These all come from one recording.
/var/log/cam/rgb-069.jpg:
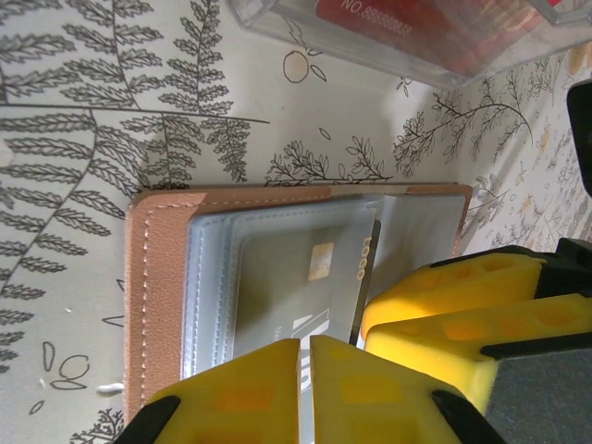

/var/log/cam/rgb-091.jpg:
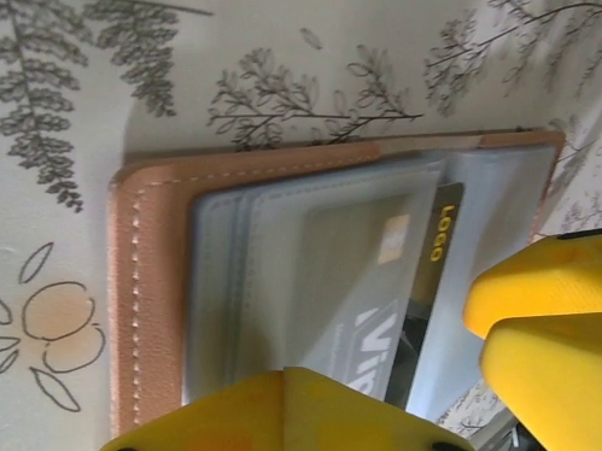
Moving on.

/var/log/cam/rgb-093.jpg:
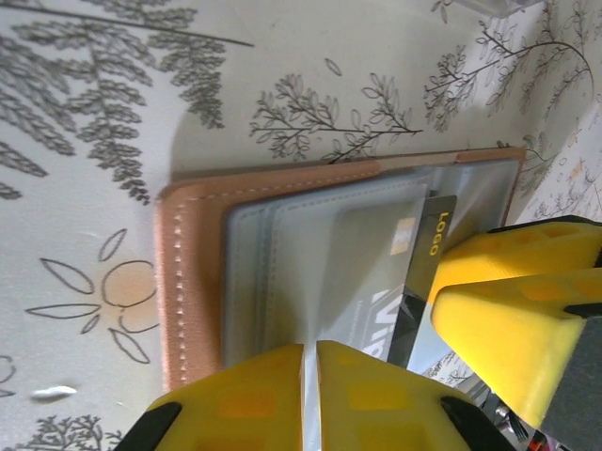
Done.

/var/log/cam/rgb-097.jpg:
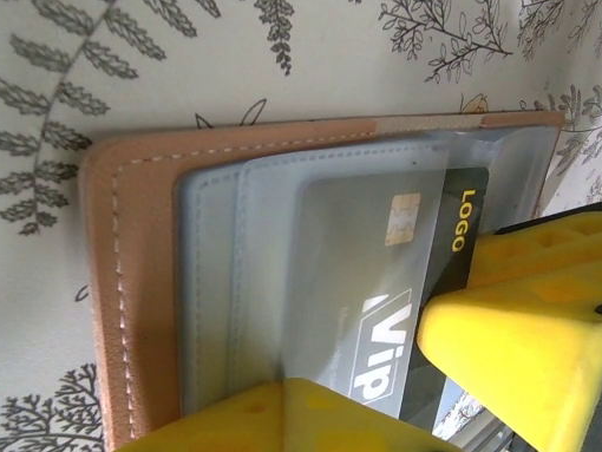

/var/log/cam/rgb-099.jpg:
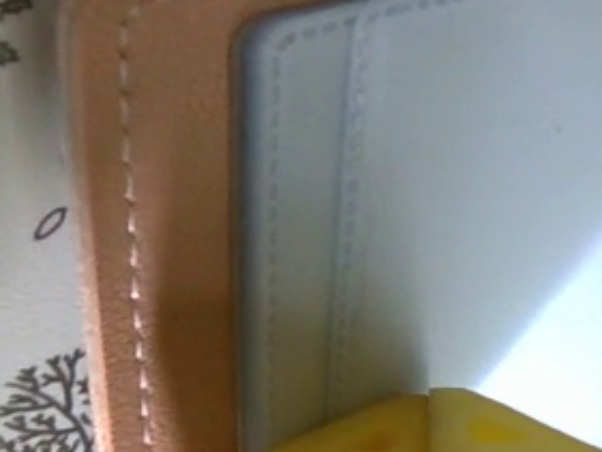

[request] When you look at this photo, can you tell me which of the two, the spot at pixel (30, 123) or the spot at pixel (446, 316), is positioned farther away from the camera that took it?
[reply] the spot at pixel (446, 316)
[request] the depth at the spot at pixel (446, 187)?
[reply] around 8.4 centimetres
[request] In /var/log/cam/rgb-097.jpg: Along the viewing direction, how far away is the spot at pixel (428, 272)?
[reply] around 11.5 centimetres
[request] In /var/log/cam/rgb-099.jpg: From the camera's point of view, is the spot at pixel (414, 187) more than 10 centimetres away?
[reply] nope
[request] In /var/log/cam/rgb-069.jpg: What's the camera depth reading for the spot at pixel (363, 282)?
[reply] around 13.7 centimetres
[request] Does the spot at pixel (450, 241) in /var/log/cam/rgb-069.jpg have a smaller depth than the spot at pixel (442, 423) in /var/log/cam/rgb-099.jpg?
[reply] nope
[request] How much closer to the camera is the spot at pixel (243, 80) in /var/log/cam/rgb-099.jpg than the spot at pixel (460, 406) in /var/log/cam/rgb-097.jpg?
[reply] 14.9 centimetres
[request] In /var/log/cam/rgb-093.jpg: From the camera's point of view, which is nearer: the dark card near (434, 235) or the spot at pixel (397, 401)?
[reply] the spot at pixel (397, 401)
